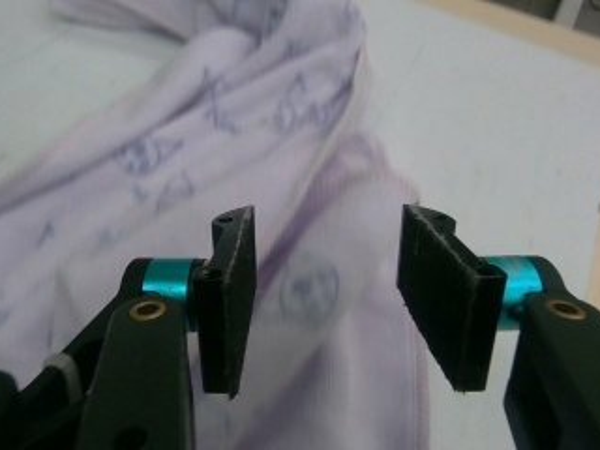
I'd like the distance from the camera to the towel at (171,160).

Estimated at 20.3cm.

Estimate the true distance between the towel at (171,160) and point (310,235).

Roughly 8.1cm in a straight line.

Of point (222,355) and point (396,338), which sits deeper in the scene?

Point (396,338) is the farther one.

